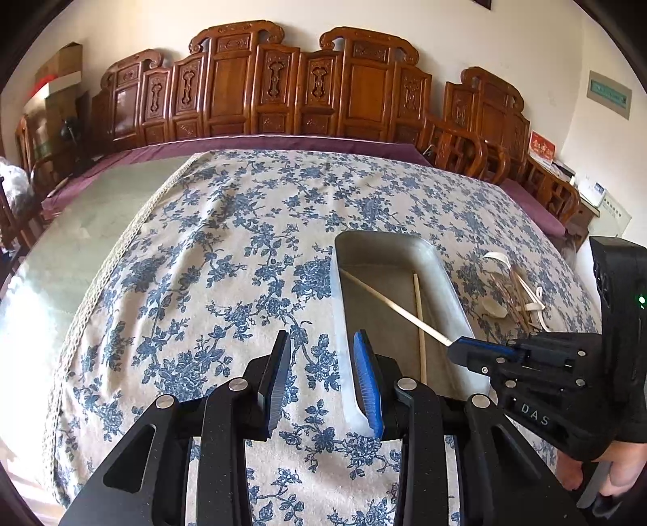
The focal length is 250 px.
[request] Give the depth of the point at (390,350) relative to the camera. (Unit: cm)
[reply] 23.9
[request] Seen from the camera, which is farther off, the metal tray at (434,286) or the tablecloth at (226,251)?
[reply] tablecloth
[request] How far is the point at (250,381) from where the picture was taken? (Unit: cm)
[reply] 8.4
